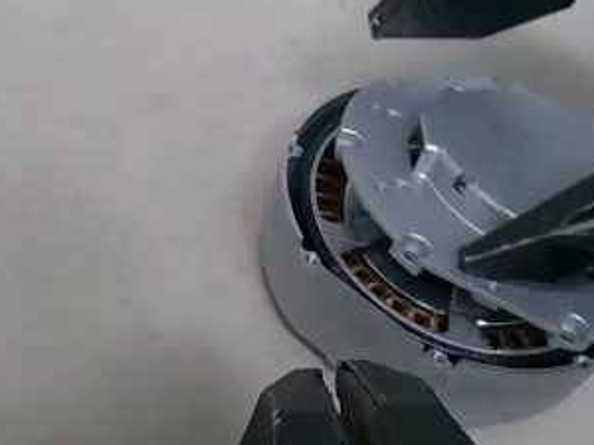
How far is the round copper-wound motor housing at (x=361, y=271) to the spot at (x=464, y=285), in cm?
Answer:
approximately 2 cm
Looking at this photo, is the flat round grey metal lid at (x=525, y=147) or the spot at (x=98, y=119) farther from where the picture was taken?
Answer:
the spot at (x=98, y=119)
which one is more distant the spot at (x=551, y=410) or the spot at (x=464, y=285)
Answer:
the spot at (x=551, y=410)
